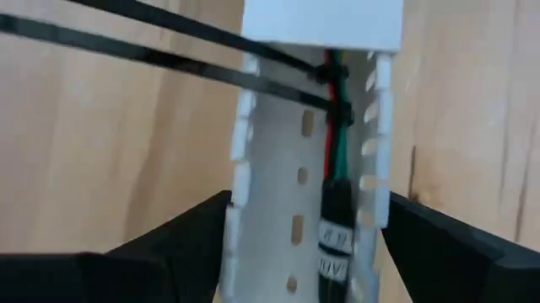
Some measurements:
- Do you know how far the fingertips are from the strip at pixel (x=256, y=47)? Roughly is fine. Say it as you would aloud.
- Six centimetres
